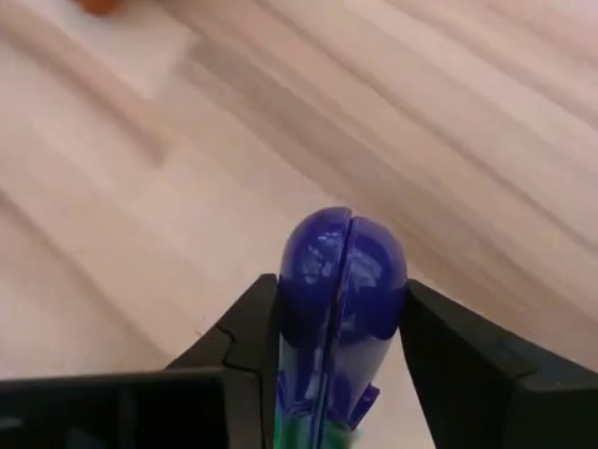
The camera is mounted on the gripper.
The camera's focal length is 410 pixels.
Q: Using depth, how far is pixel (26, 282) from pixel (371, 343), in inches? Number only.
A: 8.3
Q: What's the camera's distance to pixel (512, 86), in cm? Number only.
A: 16.5
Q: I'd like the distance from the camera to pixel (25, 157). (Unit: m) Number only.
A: 0.222
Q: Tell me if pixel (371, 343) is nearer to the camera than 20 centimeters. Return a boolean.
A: True
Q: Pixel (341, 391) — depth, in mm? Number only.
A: 94
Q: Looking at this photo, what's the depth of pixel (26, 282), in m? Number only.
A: 0.220
